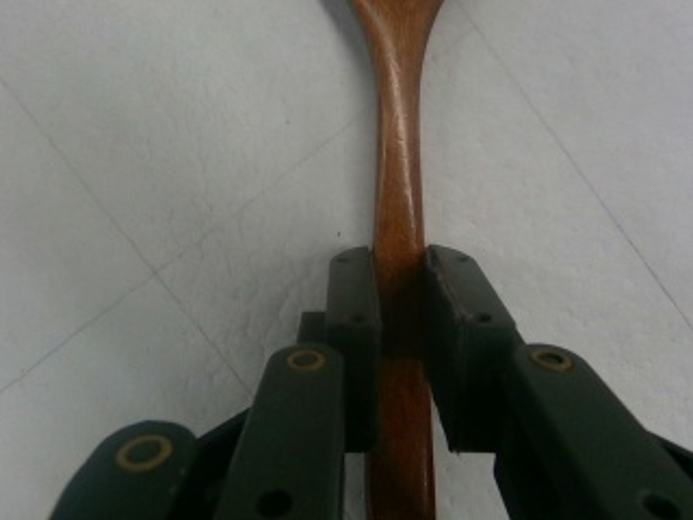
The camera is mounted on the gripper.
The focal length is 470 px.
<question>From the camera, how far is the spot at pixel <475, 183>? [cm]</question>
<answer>Approximately 10.8 cm.</answer>
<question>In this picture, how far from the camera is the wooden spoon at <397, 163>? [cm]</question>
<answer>Approximately 9.2 cm.</answer>
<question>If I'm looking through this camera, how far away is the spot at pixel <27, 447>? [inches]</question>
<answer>Approximately 4.5 in.</answer>
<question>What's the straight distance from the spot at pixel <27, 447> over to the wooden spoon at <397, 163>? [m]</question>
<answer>Approximately 0.110 m.</answer>
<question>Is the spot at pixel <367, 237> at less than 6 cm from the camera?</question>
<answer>No.</answer>
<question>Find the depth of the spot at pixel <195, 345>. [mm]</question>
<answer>Approximately 112 mm.</answer>
